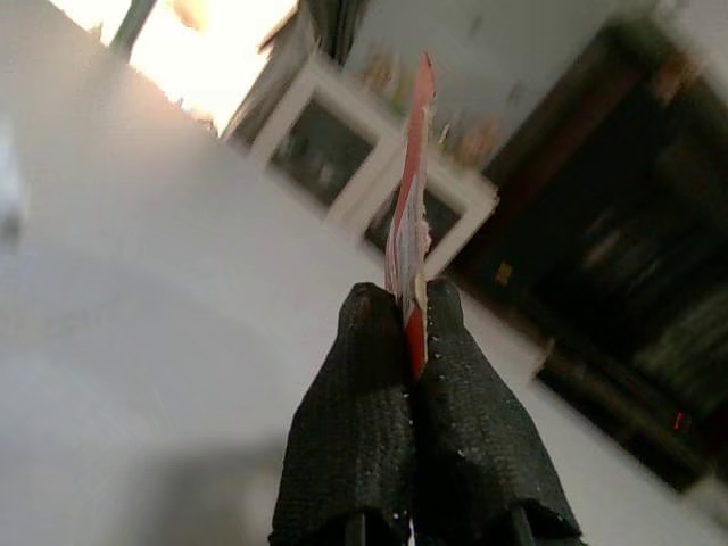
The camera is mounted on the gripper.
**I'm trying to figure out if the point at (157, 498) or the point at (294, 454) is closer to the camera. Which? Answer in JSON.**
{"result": "point at (294, 454)"}

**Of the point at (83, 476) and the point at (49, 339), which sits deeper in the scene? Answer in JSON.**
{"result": "point at (49, 339)"}

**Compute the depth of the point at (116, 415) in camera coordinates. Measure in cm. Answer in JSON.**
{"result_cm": 15.4}

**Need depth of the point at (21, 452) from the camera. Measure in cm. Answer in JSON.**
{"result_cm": 12.6}

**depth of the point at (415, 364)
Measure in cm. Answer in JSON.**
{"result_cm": 6.7}

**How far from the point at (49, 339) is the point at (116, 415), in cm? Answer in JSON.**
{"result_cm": 3.8}

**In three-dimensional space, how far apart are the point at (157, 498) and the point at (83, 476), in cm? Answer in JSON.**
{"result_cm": 2.2}

